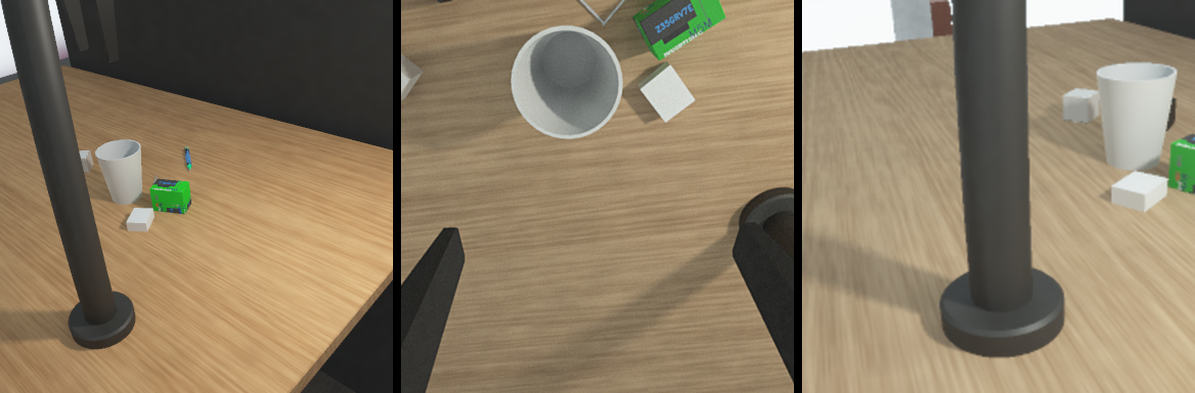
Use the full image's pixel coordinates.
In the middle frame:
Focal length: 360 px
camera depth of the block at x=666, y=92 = 37 cm
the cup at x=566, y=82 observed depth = 38 cm
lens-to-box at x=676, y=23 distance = 31 cm
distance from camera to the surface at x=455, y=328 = 57 cm
